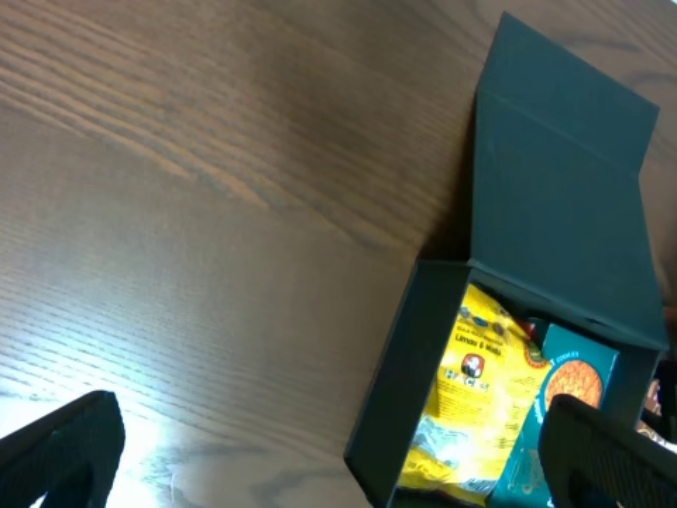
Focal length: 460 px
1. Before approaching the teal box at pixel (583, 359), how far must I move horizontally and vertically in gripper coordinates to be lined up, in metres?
Right 0.217 metres, then down 0.177 metres
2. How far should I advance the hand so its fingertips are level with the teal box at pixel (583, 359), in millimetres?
238 millimetres
